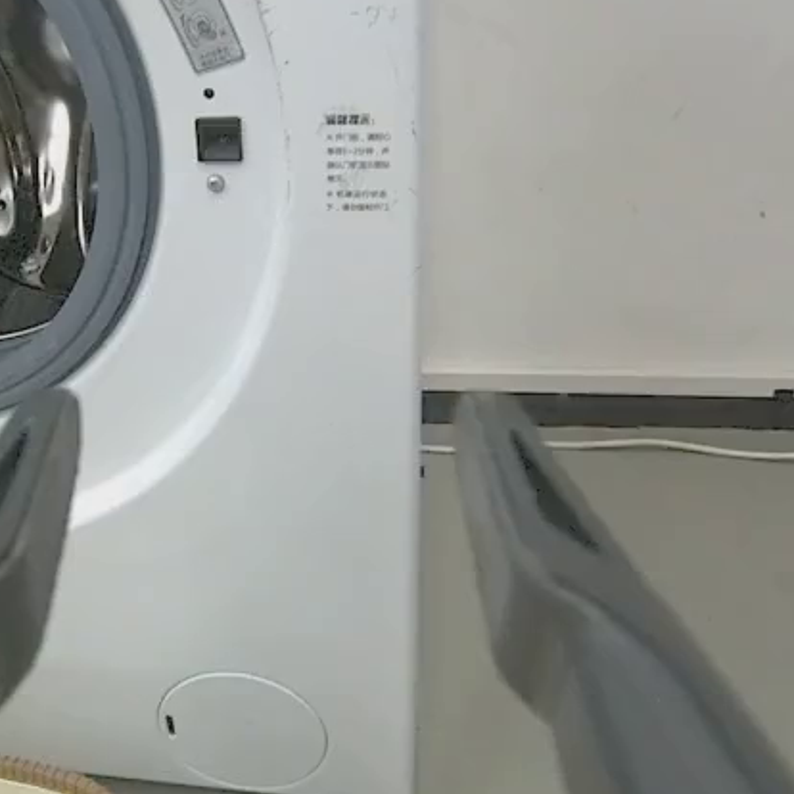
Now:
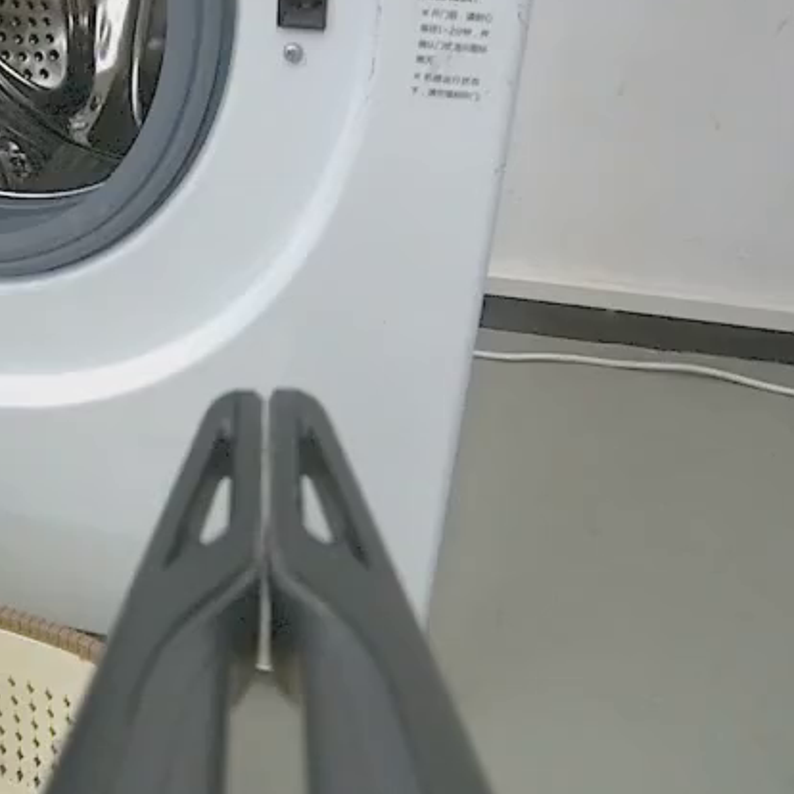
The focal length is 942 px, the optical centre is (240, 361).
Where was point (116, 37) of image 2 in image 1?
[59, 183]
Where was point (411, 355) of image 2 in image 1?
[360, 453]
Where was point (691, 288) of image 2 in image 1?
[634, 365]
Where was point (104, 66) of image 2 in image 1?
[50, 210]
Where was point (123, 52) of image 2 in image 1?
[68, 196]
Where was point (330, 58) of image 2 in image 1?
[250, 185]
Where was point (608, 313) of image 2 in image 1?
[560, 397]
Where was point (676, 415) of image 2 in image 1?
[638, 489]
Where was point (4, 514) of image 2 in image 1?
out of view
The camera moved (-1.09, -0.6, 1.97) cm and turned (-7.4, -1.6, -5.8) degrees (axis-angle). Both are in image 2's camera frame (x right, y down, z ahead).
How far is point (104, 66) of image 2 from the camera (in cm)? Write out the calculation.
Same point in image 1: (50, 210)
Lens distortion: small
With the camera's turn undone = (50, 210) rotated by (7.4, 1.6, 5.8) degrees = (95, 65)
Parallax in x = 95 − 104 = -9 px, too small to triangulate
Depth by eye ≈ 84.4 cm
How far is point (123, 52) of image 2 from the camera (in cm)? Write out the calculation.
Same point in image 1: (68, 196)
Lens distortion: small
With the camera's turn undone = (68, 196) rotated by (7.4, 1.6, 5.8) degrees = (114, 52)
Parallax in x = 114 − 123 = -9 px, too small to triangulate
Depth by eye ≈ 83.2 cm
